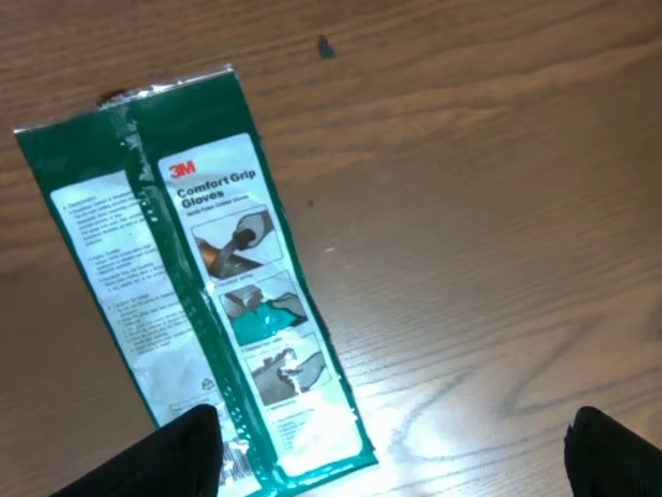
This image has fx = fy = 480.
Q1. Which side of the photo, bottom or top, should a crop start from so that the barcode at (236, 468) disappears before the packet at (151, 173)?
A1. bottom

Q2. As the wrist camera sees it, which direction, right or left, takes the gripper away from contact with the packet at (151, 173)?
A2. right

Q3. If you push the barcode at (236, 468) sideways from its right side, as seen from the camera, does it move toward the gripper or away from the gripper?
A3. away from the gripper

